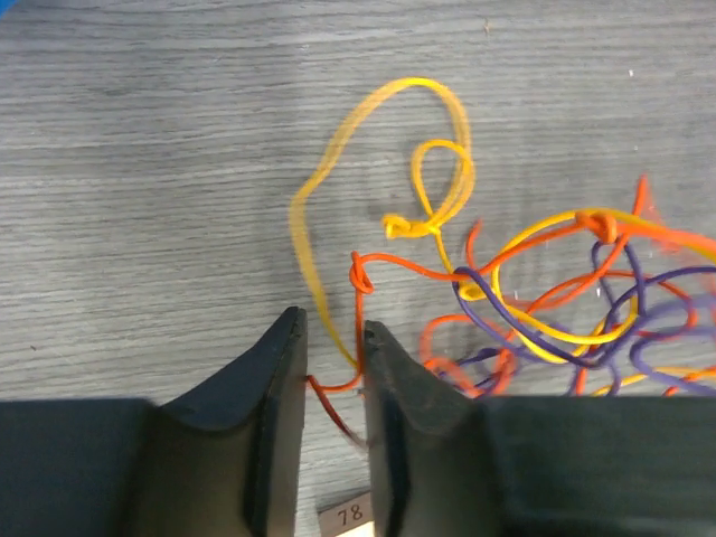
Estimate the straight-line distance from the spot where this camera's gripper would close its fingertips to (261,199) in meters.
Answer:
0.046

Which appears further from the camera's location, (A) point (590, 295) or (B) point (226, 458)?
(A) point (590, 295)

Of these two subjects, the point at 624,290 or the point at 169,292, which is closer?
the point at 169,292

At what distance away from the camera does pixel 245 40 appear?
5.46 inches

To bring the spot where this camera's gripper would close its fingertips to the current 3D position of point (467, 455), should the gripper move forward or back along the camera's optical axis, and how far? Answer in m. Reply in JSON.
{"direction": "back", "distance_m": 0.105}

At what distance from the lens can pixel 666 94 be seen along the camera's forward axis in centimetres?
17.3

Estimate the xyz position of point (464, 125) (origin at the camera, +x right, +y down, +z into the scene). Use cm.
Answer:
(3.5, -4.7, 15.9)

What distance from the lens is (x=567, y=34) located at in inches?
6.29

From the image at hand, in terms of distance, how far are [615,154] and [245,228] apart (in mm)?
132

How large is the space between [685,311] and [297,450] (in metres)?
0.162

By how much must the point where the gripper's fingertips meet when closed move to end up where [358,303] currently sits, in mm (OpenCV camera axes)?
(8, -7, 13)

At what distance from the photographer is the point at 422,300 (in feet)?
0.561

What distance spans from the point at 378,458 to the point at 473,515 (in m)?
0.069

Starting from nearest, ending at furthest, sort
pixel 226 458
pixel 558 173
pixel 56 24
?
pixel 226 458, pixel 56 24, pixel 558 173

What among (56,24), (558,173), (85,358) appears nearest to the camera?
(56,24)

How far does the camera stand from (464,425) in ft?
0.135

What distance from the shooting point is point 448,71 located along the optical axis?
154mm

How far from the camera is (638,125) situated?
17.3 cm

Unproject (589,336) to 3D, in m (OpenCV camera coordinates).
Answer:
(0.084, 0.025, 0.177)

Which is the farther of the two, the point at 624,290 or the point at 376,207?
the point at 624,290

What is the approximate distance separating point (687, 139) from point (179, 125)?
177 mm

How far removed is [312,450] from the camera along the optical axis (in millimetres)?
176

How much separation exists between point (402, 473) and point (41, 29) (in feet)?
0.470

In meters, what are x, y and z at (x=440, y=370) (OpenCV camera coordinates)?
(0.030, 0.038, 0.180)

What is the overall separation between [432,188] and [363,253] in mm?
32

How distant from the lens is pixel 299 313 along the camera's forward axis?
0.147 m

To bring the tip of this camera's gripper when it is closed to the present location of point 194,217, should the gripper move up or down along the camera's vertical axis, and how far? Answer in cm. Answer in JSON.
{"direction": "up", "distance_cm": 3.4}
